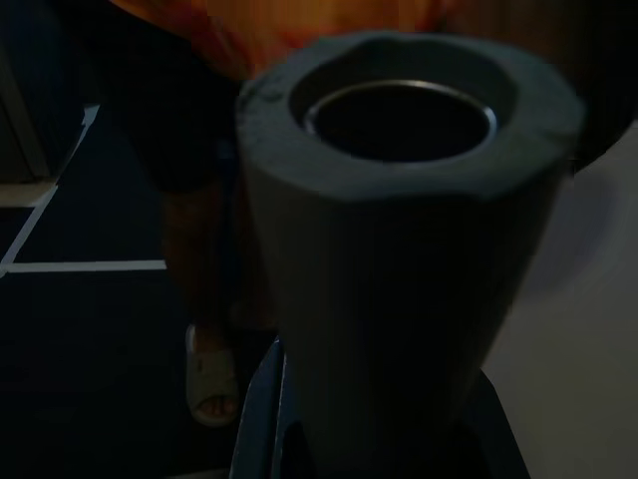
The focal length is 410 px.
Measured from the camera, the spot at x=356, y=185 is 39 millimetres away.
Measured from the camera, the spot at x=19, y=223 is 1120 millimetres away.
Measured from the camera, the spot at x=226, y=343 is 871 millimetres away.
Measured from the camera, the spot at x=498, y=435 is 67 millimetres away.
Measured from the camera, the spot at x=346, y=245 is 41 millimetres away.
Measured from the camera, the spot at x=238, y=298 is 956 millimetres away.
